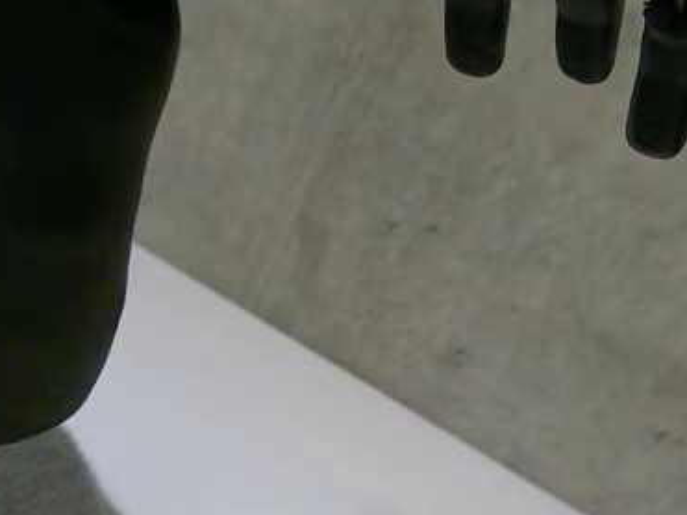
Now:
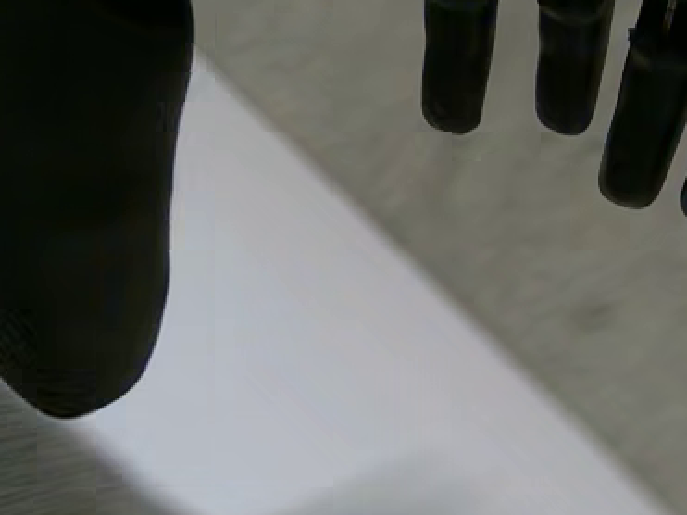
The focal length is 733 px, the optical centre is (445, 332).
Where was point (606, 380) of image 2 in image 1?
[475, 403]
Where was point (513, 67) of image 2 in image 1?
[349, 178]
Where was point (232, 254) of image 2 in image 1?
[175, 394]
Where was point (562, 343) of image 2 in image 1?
[435, 382]
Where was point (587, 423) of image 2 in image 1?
[468, 437]
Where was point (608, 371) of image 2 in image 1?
[474, 396]
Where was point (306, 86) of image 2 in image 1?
[169, 210]
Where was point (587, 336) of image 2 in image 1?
[454, 373]
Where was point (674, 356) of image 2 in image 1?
[520, 376]
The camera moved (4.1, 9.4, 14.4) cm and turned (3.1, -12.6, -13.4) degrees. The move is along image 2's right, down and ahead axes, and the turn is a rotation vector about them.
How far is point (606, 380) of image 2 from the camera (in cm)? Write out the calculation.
In image 1: (475, 403)
Lens distortion: small
Without the rotation = (475, 403) rotated by (-3.1, 12.6, 13.4) degrees = (617, 470)
Shift in y = 470 - 380 = 90 px
Pixels from centre = 470 - 332 = 138 px
Depth = (focal length * move down - pixels from centre * move ahead) / shift = (733 * 9.4 - 138 * 14.4) / 90 = (6890.2 - 1987.2) / 90 = 4903 / 90 = 54.5 cm
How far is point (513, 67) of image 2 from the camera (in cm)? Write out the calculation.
In image 1: (349, 178)
Lens distortion: small
Without the rotation = (349, 178) rotated by (-3.1, 12.6, 13.4) degrees = (543, 220)
Shift in y = 220 - 67 = 153 px
Pixels from centre = 220 - 332 = -112 px
Depth = (focal length * move down - pixels from centre * move ahead) / shift = (733 * 9.4 - (-112) * 14.4) / 153 = (6890.2 - (-1612.8)) / 153 = 8503 / 153 = 55.6 cm
